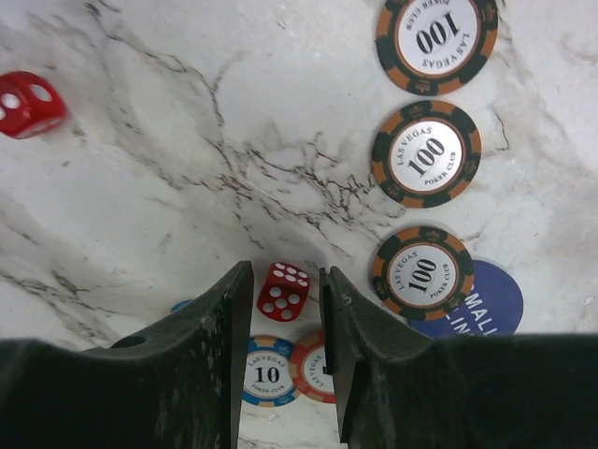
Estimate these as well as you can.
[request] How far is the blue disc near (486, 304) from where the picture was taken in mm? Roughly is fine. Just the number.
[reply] 155
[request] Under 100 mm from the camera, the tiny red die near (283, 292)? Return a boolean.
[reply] False
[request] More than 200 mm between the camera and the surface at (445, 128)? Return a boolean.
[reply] False
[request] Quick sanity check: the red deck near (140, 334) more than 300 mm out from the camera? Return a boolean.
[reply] Red deck not visible.
